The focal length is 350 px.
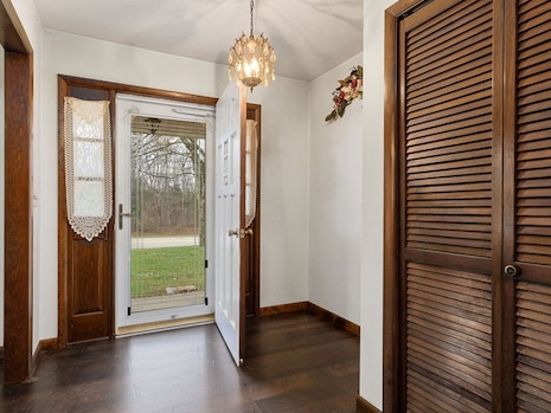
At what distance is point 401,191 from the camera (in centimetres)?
171

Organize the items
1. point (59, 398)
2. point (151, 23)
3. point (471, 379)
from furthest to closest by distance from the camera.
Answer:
point (151, 23)
point (59, 398)
point (471, 379)

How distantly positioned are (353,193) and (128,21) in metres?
2.27

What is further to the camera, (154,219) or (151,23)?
(154,219)

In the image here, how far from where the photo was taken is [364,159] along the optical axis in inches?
75.3

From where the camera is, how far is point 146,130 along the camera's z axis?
10.4 ft

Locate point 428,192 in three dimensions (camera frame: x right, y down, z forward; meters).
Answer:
(0.67, -0.06, 1.59)

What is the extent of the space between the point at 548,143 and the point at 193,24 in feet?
7.70

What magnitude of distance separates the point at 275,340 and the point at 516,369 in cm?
191

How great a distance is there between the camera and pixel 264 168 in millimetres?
3550

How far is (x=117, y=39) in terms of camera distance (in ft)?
9.18

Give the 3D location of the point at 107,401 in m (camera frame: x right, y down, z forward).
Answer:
(-0.97, 1.12, 1.92)

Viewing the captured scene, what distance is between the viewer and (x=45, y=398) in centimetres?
193

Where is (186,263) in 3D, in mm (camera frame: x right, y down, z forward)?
(-896, 569, 3417)

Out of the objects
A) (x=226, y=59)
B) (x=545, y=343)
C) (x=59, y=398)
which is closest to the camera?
(x=545, y=343)

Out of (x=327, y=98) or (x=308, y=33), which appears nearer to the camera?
(x=308, y=33)

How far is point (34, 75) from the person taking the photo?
2.29 metres

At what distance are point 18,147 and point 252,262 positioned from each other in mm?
2175

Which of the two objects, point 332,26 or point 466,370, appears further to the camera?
point 332,26

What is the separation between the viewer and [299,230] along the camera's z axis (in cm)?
374

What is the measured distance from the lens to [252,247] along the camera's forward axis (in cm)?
348

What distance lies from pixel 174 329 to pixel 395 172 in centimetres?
238

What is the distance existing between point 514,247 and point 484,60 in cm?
70
